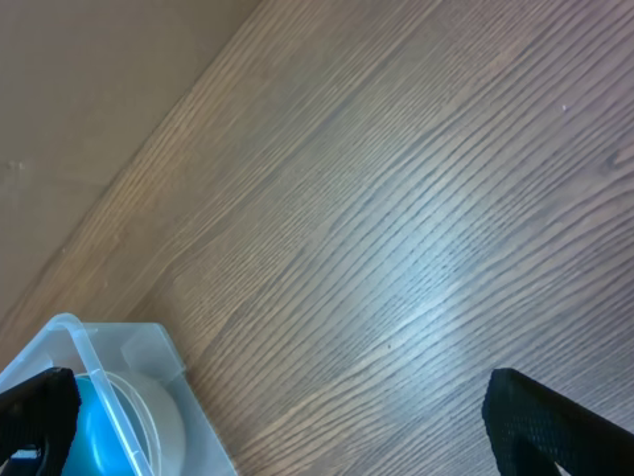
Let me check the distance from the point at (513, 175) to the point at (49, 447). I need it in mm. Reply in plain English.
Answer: Approximately 386 mm.
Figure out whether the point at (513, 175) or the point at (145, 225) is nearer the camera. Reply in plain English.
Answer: The point at (513, 175), it seems.
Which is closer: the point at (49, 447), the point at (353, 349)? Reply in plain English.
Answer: That's the point at (49, 447).
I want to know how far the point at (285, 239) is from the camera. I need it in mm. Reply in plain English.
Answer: Depth: 458 mm.
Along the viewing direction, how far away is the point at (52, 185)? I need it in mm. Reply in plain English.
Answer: The camera is 497 mm from the point at (52, 185).
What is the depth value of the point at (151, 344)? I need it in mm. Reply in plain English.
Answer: The depth is 503 mm.
